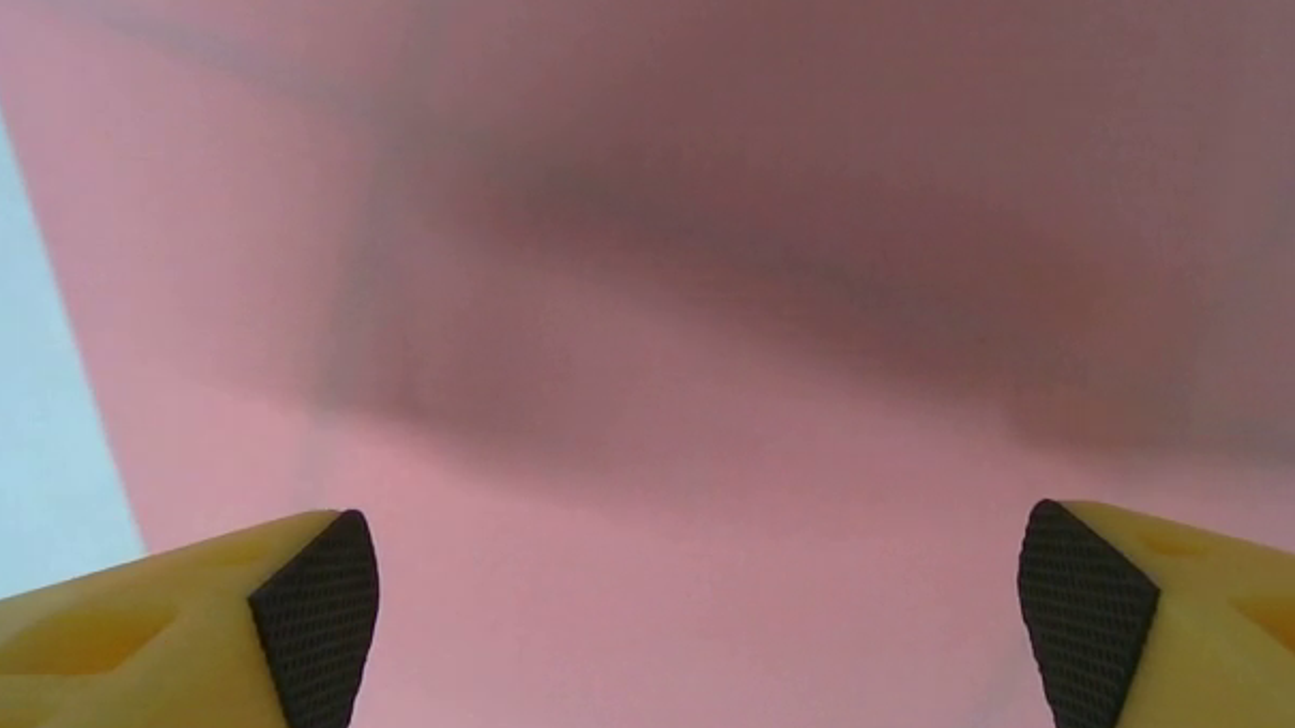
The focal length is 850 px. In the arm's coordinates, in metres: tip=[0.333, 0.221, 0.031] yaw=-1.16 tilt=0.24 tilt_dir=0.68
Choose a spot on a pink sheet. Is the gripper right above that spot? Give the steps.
Pink sheet: pixel (686, 163)
Going straight down, the gripper lands at: (704, 466)
Gap right in the image: about -0.001 m
Gap up in the image: about 0.040 m
Image right, in the arm's axes = (cos(yaw), sin(yaw)) = (cos(-1.16), sin(-1.16)) = (0.399, -0.917)
Image up, in the arm's axes = (-sin(yaw), cos(yaw)) = (0.917, 0.399)
Move = gap right * image right + gap up * image up = -0.001 * (0.399, -0.917) + 0.040 * (0.917, 0.399) = (0.036, 0.017) m
New position = tip + move = (0.333, 0.221) + (0.036, 0.017) = (0.369, 0.238) m
Length of the move = sqrt(0.036^2 + 0.017^2) = 0.040 m
Lined up (within 0.02 m)? 0.040 >= 0.02, so no
